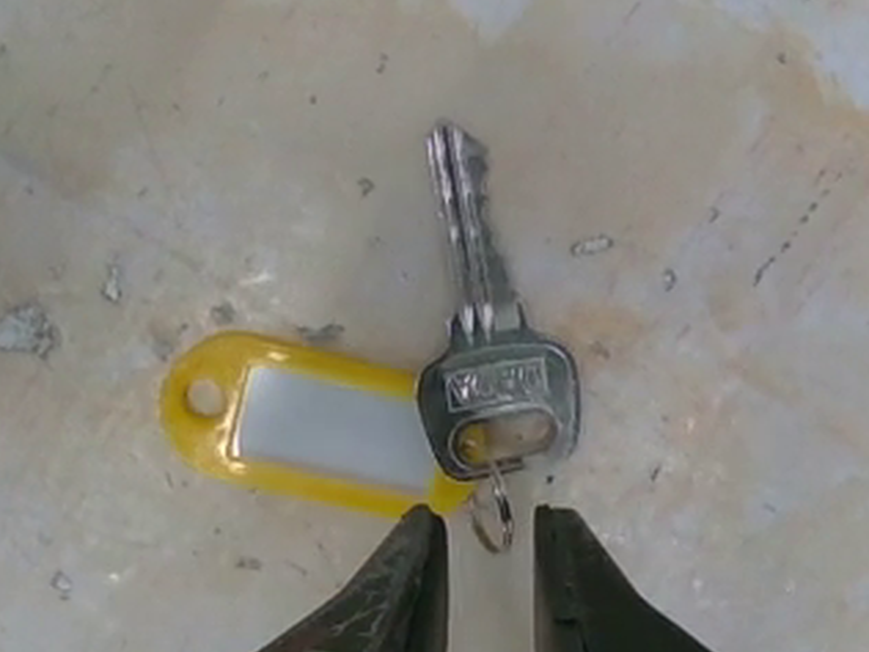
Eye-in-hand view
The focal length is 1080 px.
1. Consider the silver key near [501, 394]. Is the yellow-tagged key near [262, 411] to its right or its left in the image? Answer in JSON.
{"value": "left"}
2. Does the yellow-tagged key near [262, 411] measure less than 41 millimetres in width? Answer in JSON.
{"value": true}
